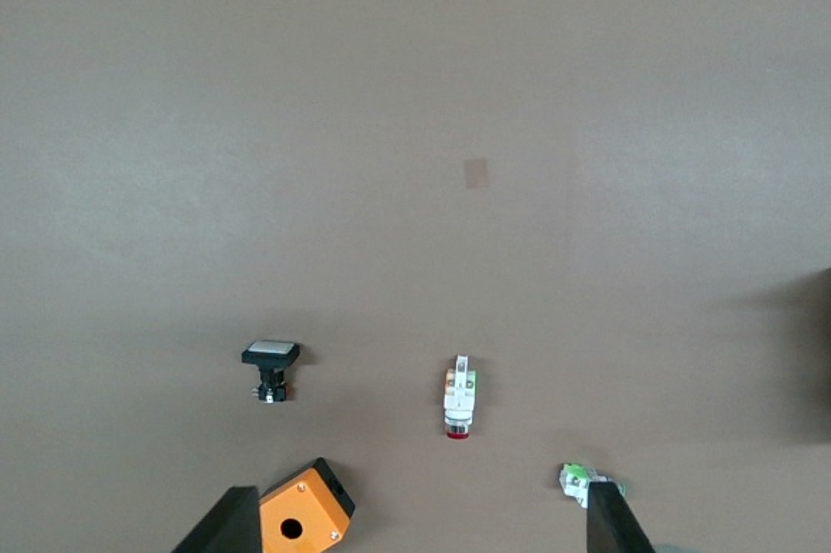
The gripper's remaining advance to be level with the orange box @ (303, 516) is 0.356 meters.
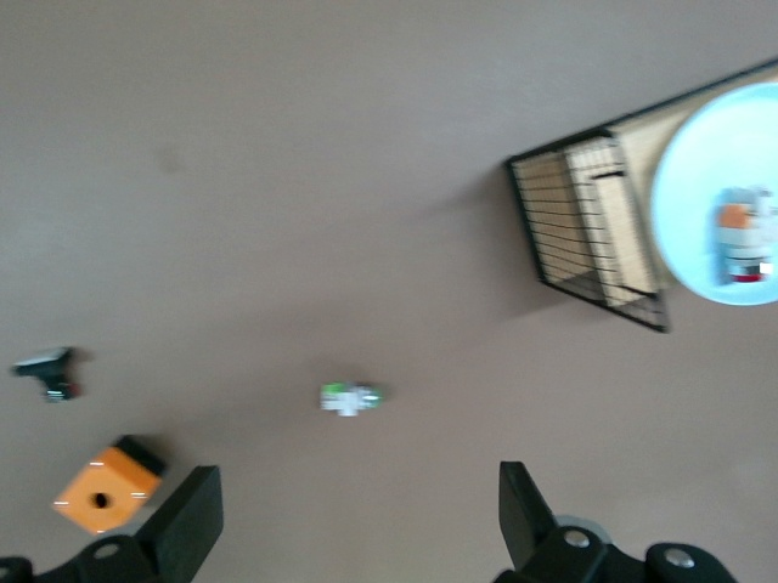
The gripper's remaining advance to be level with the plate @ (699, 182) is 0.253 meters.
